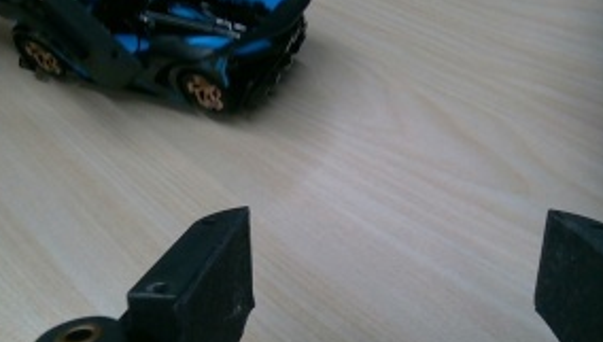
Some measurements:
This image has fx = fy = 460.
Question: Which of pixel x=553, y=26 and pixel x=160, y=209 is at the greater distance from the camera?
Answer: Pixel x=553, y=26

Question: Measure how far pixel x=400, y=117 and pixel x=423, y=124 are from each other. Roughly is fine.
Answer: Approx. 1cm

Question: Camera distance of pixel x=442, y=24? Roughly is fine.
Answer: Approx. 24cm

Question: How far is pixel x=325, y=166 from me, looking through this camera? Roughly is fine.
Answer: Approx. 19cm

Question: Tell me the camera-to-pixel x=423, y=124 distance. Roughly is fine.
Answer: Approx. 19cm

